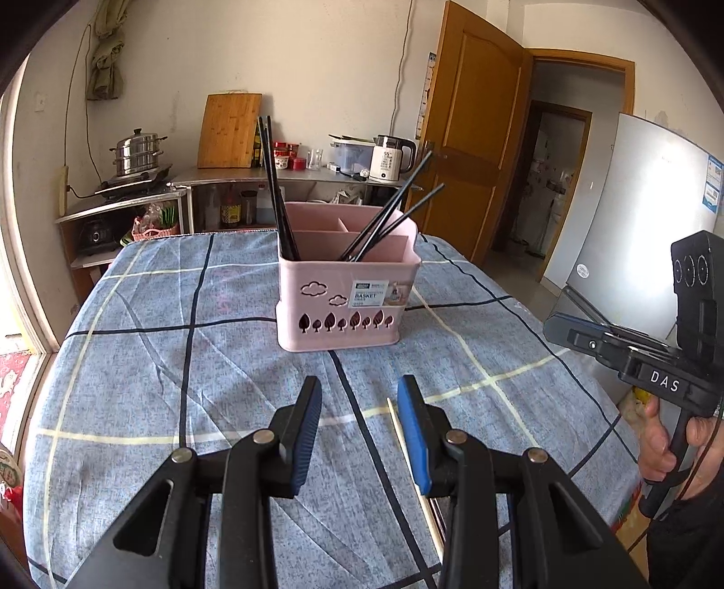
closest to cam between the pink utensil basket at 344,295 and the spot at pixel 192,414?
The spot at pixel 192,414.
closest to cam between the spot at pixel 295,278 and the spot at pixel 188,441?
The spot at pixel 188,441.
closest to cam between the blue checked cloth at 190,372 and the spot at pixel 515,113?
The blue checked cloth at 190,372.
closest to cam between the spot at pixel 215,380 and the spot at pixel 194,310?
The spot at pixel 215,380.
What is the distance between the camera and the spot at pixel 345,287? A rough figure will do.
About 27 cm.
